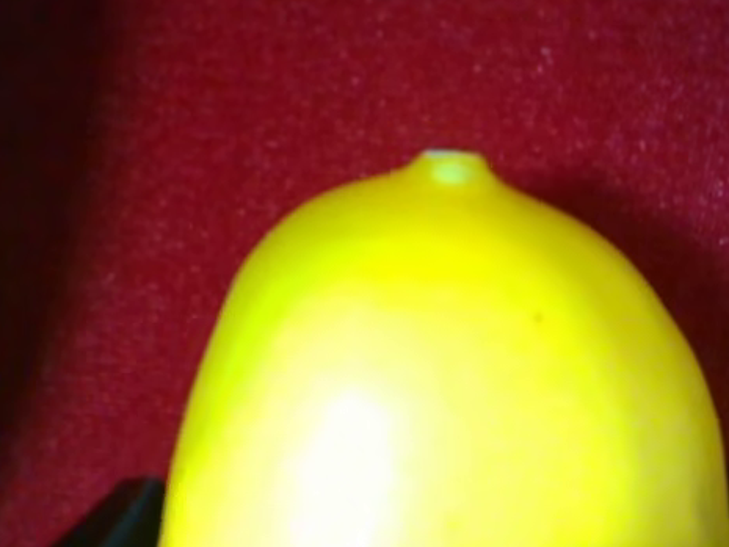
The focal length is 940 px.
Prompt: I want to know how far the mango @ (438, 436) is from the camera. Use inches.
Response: 3.2 inches

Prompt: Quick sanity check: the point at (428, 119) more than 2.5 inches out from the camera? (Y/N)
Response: Y

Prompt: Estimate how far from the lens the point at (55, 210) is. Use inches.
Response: 5.0 inches

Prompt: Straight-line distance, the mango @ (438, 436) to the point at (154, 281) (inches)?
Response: 2.5 inches

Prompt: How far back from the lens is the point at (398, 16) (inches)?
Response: 4.9 inches

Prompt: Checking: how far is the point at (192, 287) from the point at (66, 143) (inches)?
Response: 1.0 inches

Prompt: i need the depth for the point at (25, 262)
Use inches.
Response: 5.1 inches

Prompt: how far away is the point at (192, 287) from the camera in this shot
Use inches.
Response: 5.2 inches

